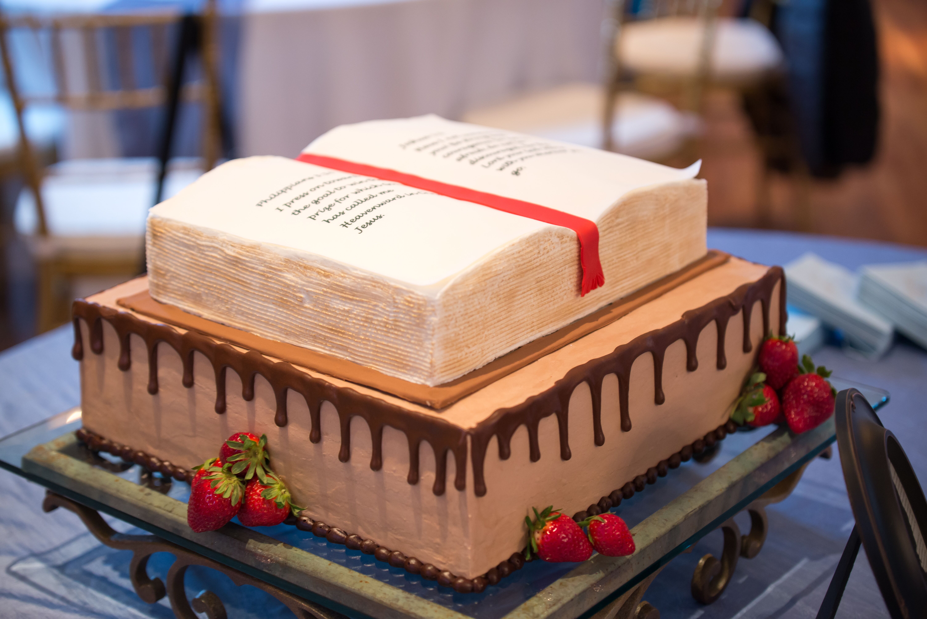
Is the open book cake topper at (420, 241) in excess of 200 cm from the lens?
No
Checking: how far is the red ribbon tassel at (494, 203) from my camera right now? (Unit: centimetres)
91.4 cm
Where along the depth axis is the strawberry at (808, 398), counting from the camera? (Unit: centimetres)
96.0 cm
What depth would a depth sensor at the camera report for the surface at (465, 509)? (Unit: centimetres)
80.6 cm
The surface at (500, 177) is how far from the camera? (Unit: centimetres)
94.3 cm
